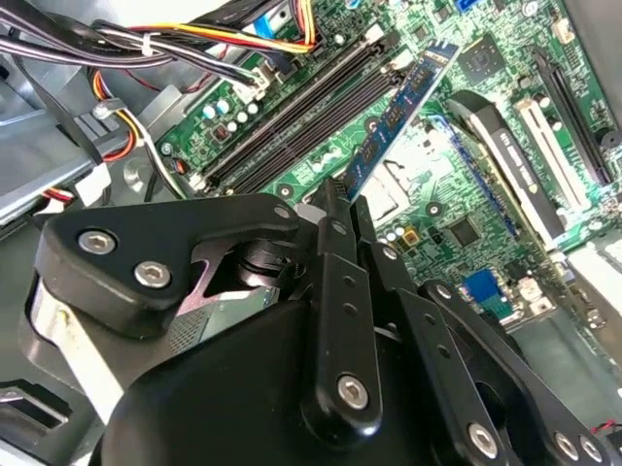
Along the viewing direction, how far away is the surface at 142,27?

7.0 in.

How far from the camera would you say the surface at 615,301 is?

9.2 in.

How far is the surface at 67,76 from me, looking through this camera?

7.9 in.

Of the surface at 158,410 and the surface at 281,274, which has the smaller depth?

The surface at 158,410.

Estimate how far the surface at 67,76 lies from the surface at 119,321 in the physical scene.

7.3 in.

